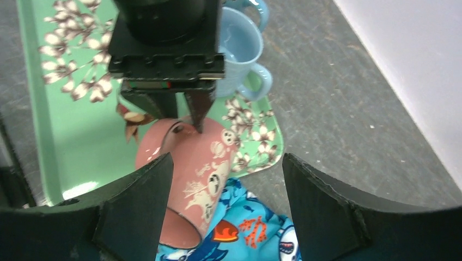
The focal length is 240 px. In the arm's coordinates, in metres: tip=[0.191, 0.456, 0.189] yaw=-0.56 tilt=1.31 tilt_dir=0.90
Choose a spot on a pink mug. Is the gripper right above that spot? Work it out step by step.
Pink mug: at (202, 152)
Going straight down, the gripper lands at: (200, 177)
Offset right in the image ≈ 0.005 m
Offset up in the image ≈ 0.027 m
Image right, in the arm's axes = (cos(yaw), sin(yaw)) = (cos(-0.56), sin(-0.56)) = (0.847, -0.531)
Image up, in the arm's axes = (-sin(yaw), cos(yaw)) = (0.531, 0.847)
Move = offset right * image right + offset up * image up = 0.005 * (0.847, -0.531) + 0.027 * (0.531, 0.847) = (0.019, 0.020) m
New position = tip + move = (0.191, 0.456) + (0.019, 0.020) = (0.210, 0.476) m
Distance to move = sqrt(0.019^2 + 0.020^2) = 0.028 m
Lined up (within 0.02 m)? 0.028 >= 0.02, so no
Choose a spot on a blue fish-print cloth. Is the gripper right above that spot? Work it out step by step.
Blue fish-print cloth: at (252, 236)
Going straight down, the gripper lands at: (200, 177)
Offset right in the image ≈ 0.094 m
Offset up in the image ≈ -0.050 m
Image right, in the arm's axes = (cos(yaw), sin(yaw)) = (cos(-0.56), sin(-0.56)) = (0.847, -0.531)
Image up, in the arm's axes = (-sin(yaw), cos(yaw)) = (0.531, 0.847)
Move = offset right * image right + offset up * image up = 0.094 * (0.847, -0.531) + (-0.050) * (0.531, 0.847) = (0.053, -0.092) m
New position = tip + move = (0.191, 0.456) + (0.053, -0.092) = (0.244, 0.364) m
Distance to move = sqrt(0.053^2 + (-0.092)^2) = 0.106 m
Lined up (within 0.02 m)? 0.106 >= 0.02, so no
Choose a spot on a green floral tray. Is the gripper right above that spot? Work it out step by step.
Green floral tray: at (87, 153)
Going straight down, the gripper lands at: (200, 177)
Offset right in the image ≈ -0.110 m
Offset up in the image ≈ 0.040 m
Image right, in the arm's axes = (cos(yaw), sin(yaw)) = (cos(-0.56), sin(-0.56)) = (0.847, -0.531)
Image up, in the arm's axes = (-sin(yaw), cos(yaw)) = (0.531, 0.847)
Move = offset right * image right + offset up * image up = -0.110 * (0.847, -0.531) + 0.040 * (0.531, 0.847) = (-0.072, 0.092) m
New position = tip + move = (0.191, 0.456) + (-0.072, 0.092) = (0.119, 0.548) m
Distance to move = sqrt((-0.072)^2 + 0.092^2) = 0.117 m
Lined up (within 0.02 m)? 0.117 >= 0.02, so no
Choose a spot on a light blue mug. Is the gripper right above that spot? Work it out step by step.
Light blue mug: at (241, 39)
Going straight down, the gripper lands at: (200, 177)
Offset right in the image ≈ 0.061 m
Offset up in the image ≈ 0.213 m
Image right, in the arm's axes = (cos(yaw), sin(yaw)) = (cos(-0.56), sin(-0.56)) = (0.847, -0.531)
Image up, in the arm's axes = (-sin(yaw), cos(yaw)) = (0.531, 0.847)
Move = offset right * image right + offset up * image up = 0.061 * (0.847, -0.531) + 0.213 * (0.531, 0.847) = (0.165, 0.148) m
New position = tip + move = (0.191, 0.456) + (0.165, 0.148) = (0.356, 0.604) m
Distance to move = sqrt(0.165^2 + 0.148^2) = 0.222 m
Lined up (within 0.02 m)? 0.222 >= 0.02, so no
